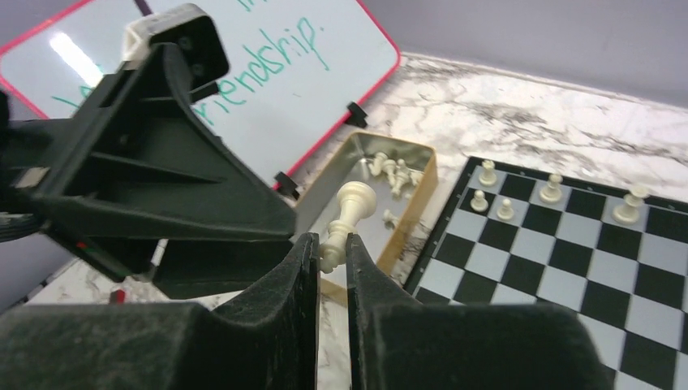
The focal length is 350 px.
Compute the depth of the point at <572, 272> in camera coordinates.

Depth: 306 mm.

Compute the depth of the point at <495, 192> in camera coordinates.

Depth: 376 mm.

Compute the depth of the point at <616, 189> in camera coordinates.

Depth: 342 mm.

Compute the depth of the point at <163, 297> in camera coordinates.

Depth: 433 mm.

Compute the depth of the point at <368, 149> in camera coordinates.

Depth: 463 mm.

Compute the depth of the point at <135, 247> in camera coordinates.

Depth: 159 mm.

